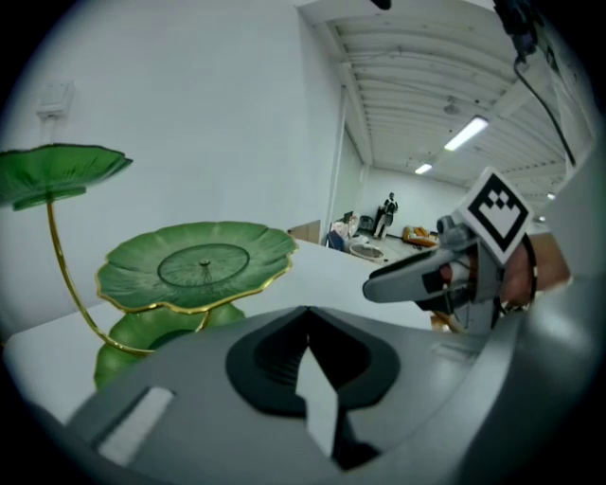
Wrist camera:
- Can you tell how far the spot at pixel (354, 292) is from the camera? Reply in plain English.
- The z-distance from the camera to the spot at pixel (354, 292) is 14.0 inches.
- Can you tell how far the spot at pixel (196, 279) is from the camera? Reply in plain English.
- The z-distance from the camera to the spot at pixel (196, 279) is 4.3 inches.
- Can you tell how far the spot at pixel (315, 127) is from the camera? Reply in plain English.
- The z-distance from the camera to the spot at pixel (315, 127) is 39.6 inches.
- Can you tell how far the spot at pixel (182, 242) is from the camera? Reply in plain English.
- The z-distance from the camera to the spot at pixel (182, 242) is 6.4 inches.
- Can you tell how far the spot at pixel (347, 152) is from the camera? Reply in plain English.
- The z-distance from the camera to the spot at pixel (347, 152) is 104.9 inches.
